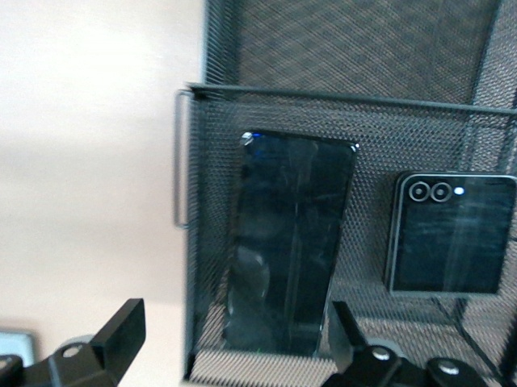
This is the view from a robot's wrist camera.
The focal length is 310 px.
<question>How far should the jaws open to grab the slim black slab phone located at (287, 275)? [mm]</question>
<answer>About 67 mm.</answer>
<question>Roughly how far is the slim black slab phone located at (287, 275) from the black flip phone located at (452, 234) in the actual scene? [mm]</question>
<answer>About 110 mm.</answer>
